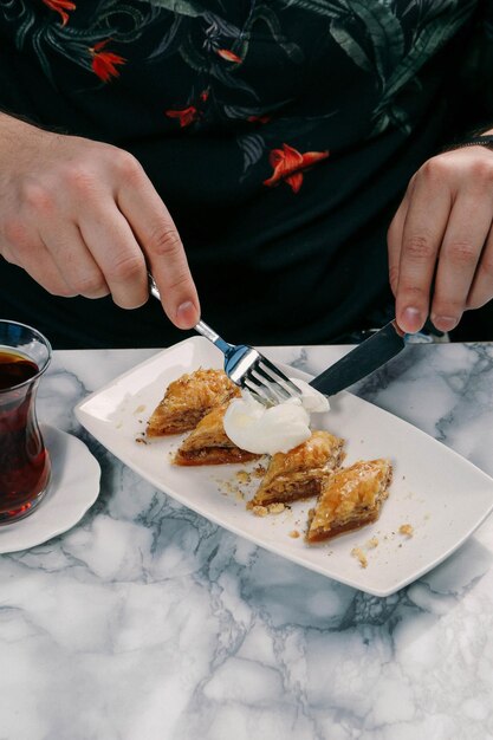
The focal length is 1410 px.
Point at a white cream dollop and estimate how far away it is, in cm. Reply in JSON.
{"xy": [272, 421], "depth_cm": 79.5}
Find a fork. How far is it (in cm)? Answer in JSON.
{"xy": [247, 365], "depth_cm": 82.6}
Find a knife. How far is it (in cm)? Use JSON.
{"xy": [361, 359], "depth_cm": 85.4}
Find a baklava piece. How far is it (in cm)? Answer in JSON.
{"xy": [299, 471], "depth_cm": 78.9}
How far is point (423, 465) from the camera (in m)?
0.799
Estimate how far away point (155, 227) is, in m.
0.787
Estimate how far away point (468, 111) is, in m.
1.010
